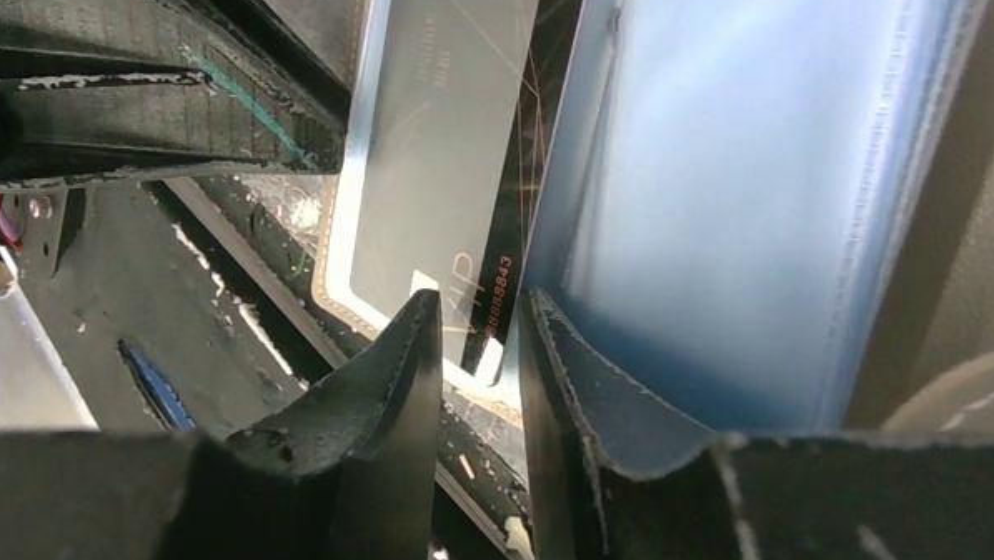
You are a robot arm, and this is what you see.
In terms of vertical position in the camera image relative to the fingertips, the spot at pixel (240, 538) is further down.
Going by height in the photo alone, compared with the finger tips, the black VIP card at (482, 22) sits higher.
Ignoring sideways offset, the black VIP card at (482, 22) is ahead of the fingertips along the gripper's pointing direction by 0.042 m.
